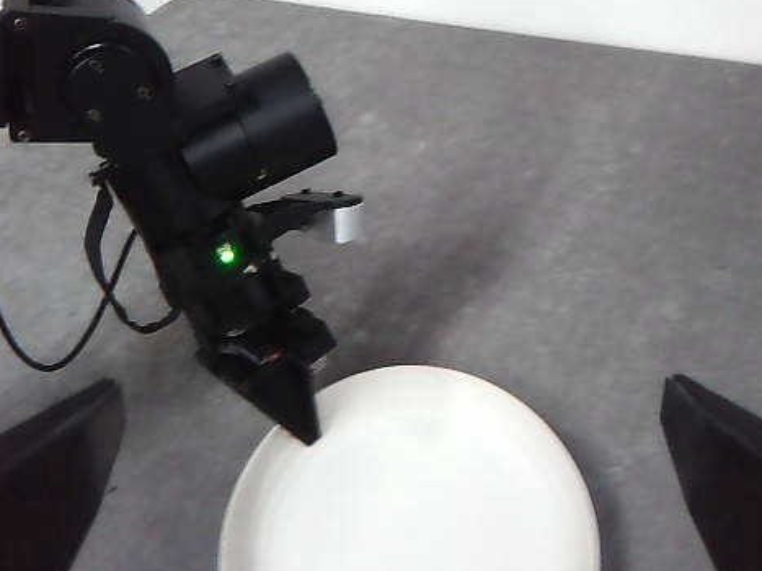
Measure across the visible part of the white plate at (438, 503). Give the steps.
Physical size ≈ 20.9 cm
Edges: (234, 491), (586, 491)
Size in pixels = 586 − 234 = 352 px
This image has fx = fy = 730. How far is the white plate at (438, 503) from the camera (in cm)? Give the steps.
Depth = focal length × physical size ÷ size in pixels = 730 × 20.9 ÷ 352 = 43.3 cm
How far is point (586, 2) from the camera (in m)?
0.793
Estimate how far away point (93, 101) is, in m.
0.304
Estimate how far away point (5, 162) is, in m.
0.793
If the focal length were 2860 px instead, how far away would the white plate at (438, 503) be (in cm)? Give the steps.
Depth = focal length × physical size ÷ size in pixels = 2860 × 20.9 ÷ 352 = 169.8 cm
